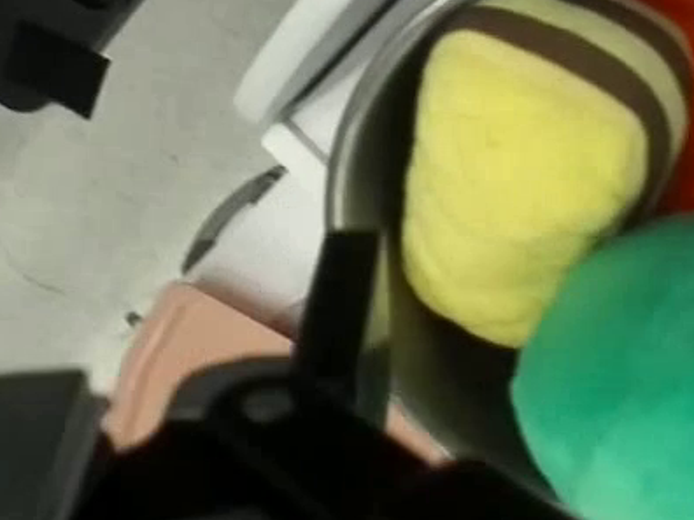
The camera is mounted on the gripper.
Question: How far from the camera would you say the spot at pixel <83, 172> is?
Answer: About 140.8 centimetres from the camera.

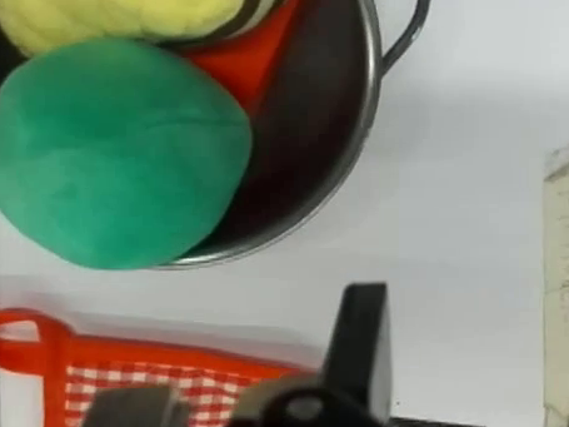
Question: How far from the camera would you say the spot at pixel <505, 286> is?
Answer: About 32.7 centimetres from the camera.

